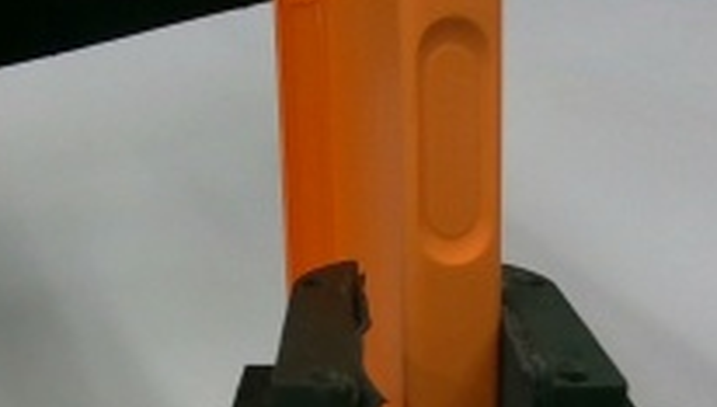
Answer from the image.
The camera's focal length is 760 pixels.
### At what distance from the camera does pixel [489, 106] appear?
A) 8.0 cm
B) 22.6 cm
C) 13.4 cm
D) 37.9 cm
A)

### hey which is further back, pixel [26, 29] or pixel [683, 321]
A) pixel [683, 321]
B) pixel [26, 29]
B)

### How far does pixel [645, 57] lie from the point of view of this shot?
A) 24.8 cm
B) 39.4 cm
B)

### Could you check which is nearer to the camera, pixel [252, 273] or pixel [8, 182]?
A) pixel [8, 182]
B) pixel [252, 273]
B)

